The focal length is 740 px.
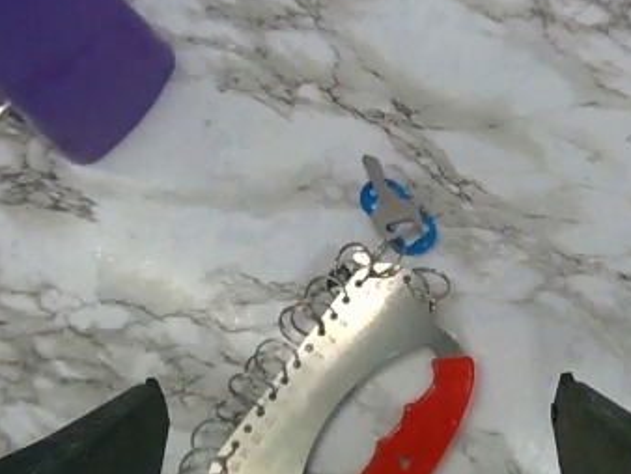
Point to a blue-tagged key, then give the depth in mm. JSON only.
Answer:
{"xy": [394, 215], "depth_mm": 383}

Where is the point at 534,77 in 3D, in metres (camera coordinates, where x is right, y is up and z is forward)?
(0.117, 0.085, 0.390)

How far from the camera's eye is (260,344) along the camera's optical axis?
0.378 m

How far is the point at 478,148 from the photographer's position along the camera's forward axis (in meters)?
0.384

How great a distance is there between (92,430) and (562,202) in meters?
0.300

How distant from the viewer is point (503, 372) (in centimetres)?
34.8

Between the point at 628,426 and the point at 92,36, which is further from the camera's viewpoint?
the point at 92,36

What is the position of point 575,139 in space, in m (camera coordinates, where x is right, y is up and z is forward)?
(0.136, 0.051, 0.375)

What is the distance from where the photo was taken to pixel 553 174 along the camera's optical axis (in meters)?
0.372

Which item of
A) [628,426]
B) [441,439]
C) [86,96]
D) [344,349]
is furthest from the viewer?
[86,96]

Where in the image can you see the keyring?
(331, 400)

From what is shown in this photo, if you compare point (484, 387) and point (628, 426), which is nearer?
point (628, 426)

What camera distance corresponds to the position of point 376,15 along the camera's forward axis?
1.378 ft

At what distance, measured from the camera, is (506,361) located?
0.349m

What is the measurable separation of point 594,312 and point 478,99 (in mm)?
129

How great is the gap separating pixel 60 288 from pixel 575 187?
0.916 feet

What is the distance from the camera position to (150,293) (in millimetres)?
399

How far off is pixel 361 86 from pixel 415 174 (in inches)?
2.36

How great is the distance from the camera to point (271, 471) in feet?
1.173
